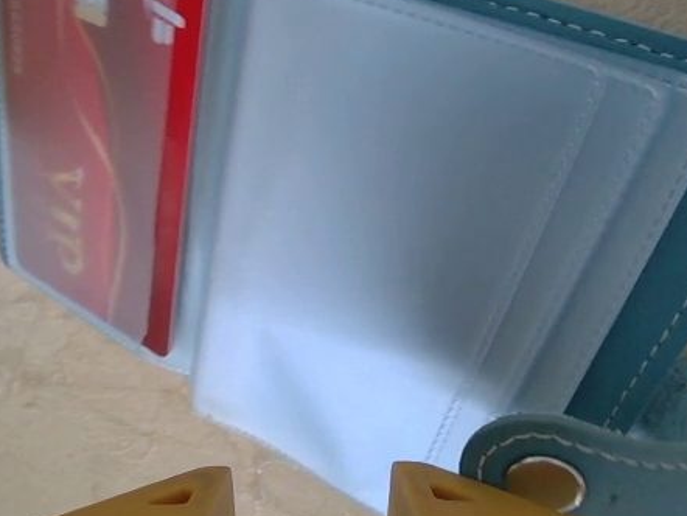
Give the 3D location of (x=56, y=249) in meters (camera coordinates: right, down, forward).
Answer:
(-0.071, -0.002, 0.147)

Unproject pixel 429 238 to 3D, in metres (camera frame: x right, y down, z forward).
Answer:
(0.014, -0.003, 0.102)

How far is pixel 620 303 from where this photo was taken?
92 millimetres

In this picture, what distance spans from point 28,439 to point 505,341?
0.603 ft

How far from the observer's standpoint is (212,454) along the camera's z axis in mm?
162

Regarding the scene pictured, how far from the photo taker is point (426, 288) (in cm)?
10.6

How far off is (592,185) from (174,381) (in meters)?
0.115

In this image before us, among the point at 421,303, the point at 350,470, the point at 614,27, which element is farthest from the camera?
the point at 350,470

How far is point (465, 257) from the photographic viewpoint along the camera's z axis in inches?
3.98

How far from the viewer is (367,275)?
4.34 inches

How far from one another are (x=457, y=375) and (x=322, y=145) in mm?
47

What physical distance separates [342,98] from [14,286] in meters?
0.131

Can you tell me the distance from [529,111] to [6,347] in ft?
0.593

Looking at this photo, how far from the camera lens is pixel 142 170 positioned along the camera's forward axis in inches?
4.83

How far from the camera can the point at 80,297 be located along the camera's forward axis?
14.9 cm

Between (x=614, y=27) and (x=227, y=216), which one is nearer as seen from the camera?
(x=614, y=27)

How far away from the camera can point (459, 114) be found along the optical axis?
0.094 m

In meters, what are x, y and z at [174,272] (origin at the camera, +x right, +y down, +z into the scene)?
(-0.037, 0.003, 0.131)

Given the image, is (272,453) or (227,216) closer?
(227,216)

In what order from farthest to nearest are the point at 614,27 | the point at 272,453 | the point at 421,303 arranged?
the point at 272,453 → the point at 421,303 → the point at 614,27

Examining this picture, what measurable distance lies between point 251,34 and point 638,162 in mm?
65

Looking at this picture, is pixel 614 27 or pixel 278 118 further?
pixel 278 118

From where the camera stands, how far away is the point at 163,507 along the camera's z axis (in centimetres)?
7.4
